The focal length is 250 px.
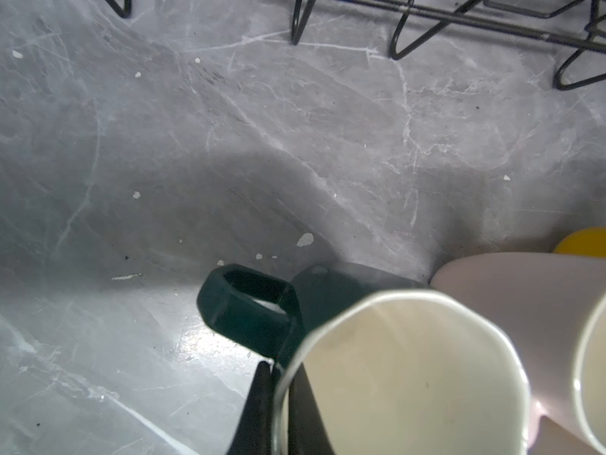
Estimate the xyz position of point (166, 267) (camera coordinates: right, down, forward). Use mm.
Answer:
(-94, 25, 167)

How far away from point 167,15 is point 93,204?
126 millimetres

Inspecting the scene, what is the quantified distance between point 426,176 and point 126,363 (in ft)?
0.83

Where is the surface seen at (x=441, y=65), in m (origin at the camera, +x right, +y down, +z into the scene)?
(0.106, -0.117, 0.207)

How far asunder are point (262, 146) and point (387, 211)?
0.347 ft

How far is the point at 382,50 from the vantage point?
7.71 inches

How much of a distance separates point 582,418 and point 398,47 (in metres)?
0.22

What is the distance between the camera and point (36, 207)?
0.485ft

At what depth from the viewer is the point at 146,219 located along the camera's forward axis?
0.16 metres

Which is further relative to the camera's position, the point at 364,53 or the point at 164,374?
the point at 364,53

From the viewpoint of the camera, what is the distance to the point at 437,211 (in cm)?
21.2

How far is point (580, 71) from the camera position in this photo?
0.776ft

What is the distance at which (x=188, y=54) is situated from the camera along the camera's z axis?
6.51 inches

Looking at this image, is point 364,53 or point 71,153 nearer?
point 71,153

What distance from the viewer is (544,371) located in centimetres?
12.0

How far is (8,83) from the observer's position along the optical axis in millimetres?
142
